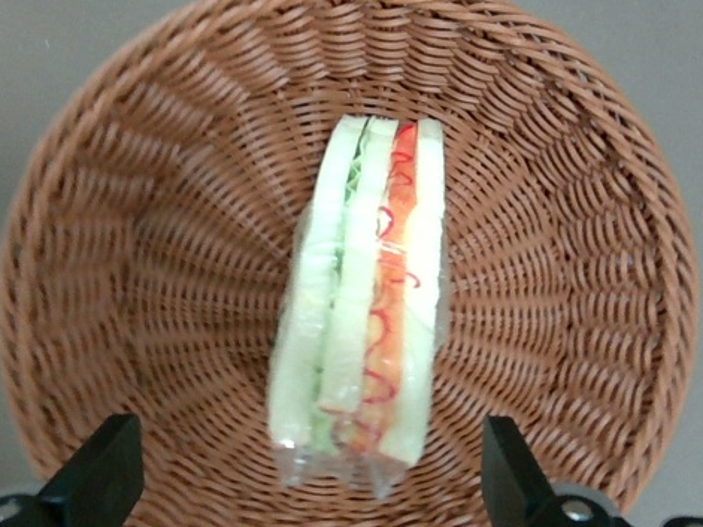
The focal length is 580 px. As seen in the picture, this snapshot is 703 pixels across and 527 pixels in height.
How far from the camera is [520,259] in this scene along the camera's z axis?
281 millimetres

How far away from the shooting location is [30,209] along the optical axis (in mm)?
230

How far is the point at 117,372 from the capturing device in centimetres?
27.6

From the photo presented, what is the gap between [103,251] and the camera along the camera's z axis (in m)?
0.26

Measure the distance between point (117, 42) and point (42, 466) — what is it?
19.1cm

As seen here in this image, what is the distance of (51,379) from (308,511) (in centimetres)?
13.8

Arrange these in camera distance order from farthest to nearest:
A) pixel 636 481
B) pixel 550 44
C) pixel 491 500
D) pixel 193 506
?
pixel 193 506 > pixel 636 481 > pixel 550 44 > pixel 491 500

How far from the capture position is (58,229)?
239 millimetres

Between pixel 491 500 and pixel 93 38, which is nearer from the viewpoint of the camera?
pixel 491 500

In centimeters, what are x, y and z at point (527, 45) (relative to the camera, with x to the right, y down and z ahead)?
(7.0, -8.7, 22.6)

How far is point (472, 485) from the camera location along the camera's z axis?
11.72 inches

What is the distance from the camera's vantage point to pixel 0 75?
0.884 ft

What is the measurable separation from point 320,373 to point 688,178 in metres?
0.24

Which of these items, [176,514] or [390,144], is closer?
[390,144]

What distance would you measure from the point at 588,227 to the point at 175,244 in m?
0.20

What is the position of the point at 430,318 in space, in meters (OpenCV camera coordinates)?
(0.027, 0.019, 0.198)

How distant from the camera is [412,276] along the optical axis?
0.667 ft

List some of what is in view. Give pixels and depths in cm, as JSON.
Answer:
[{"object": "sandwich", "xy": [358, 300], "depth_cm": 19.5}]
